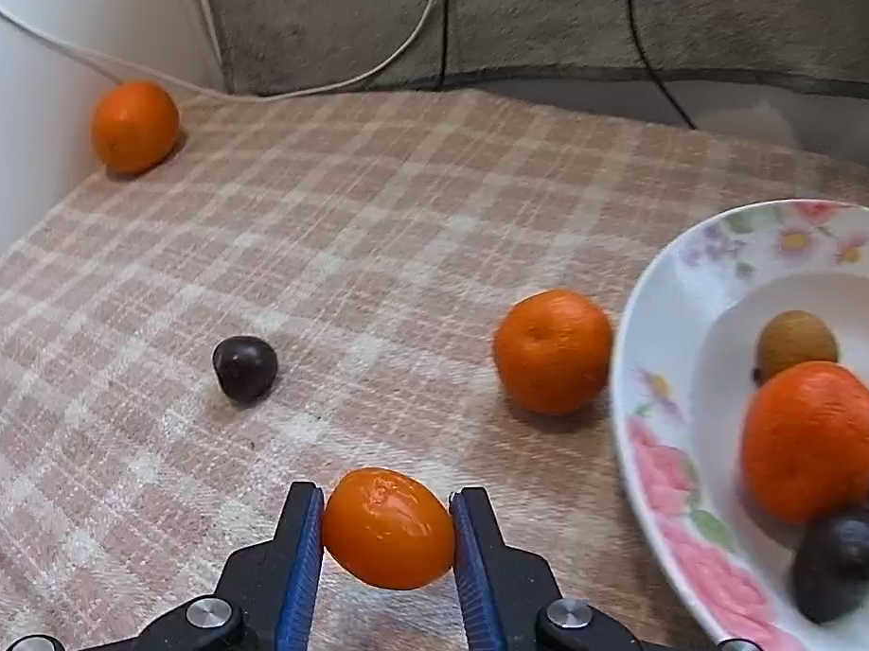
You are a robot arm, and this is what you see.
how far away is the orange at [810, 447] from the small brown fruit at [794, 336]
4.7cm
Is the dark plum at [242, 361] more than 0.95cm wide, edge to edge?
yes
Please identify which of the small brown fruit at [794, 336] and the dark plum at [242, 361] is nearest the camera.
the small brown fruit
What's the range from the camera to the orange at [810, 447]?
10.4cm
